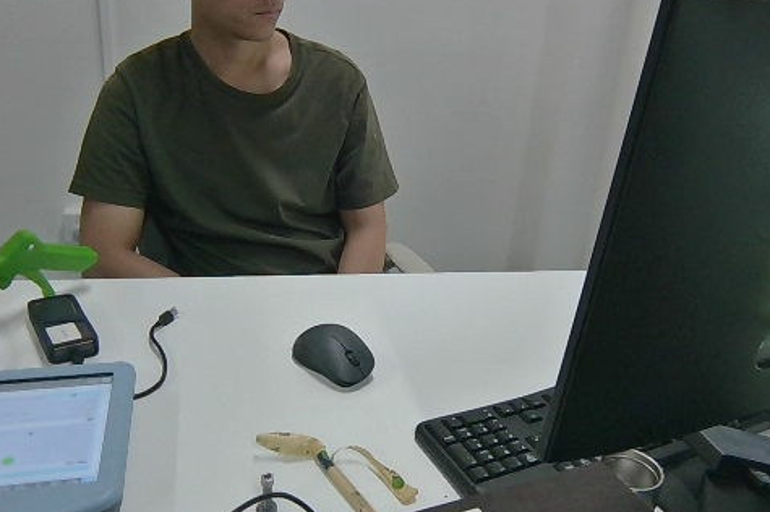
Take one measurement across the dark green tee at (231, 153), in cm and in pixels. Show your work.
Real size: about 49.1 cm
Edges: (80, 153), (386, 153)
Size in pixels = 386 - 80 = 306 px
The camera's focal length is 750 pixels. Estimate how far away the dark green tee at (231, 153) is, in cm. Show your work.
Depth = focal length * real size / size in pixels = 750 * 49.1 / 306 = 120.3 cm
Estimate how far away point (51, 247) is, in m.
0.89
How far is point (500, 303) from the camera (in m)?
1.03
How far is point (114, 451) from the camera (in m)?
0.65
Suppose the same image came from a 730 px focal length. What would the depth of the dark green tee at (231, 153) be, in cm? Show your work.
Depth = focal length * real size / size in pixels = 730 * 49.1 / 306 = 117.1 cm
